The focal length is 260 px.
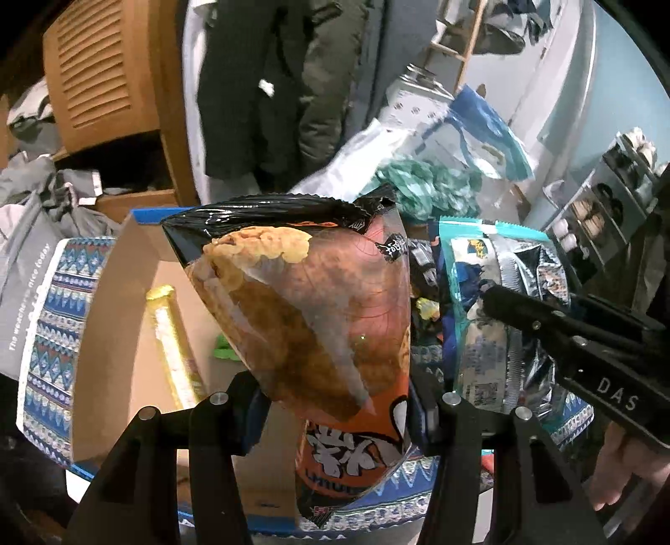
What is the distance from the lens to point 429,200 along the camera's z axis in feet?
1.462

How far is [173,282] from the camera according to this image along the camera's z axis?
320mm

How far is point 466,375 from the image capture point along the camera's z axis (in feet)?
0.448

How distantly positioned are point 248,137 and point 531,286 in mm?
521

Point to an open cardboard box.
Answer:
(126, 319)

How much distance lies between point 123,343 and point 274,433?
8.43 inches

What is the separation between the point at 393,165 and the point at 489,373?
452 millimetres

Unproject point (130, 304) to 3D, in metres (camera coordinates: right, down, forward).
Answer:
(-0.260, 0.028, 0.252)

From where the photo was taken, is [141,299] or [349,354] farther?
[141,299]

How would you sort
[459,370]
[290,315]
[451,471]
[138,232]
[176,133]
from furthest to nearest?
1. [176,133]
2. [138,232]
3. [459,370]
4. [290,315]
5. [451,471]

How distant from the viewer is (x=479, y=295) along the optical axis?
13.2 centimetres

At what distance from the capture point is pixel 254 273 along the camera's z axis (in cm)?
7.0

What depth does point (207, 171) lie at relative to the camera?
18.42 inches

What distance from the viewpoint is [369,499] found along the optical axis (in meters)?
0.206

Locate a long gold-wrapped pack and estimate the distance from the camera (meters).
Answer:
(172, 344), 0.249 meters

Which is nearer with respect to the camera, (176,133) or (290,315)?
(290,315)

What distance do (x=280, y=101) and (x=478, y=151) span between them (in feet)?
1.363

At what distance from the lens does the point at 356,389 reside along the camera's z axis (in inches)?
2.84

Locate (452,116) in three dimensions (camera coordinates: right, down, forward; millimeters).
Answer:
(232, -324, 386)
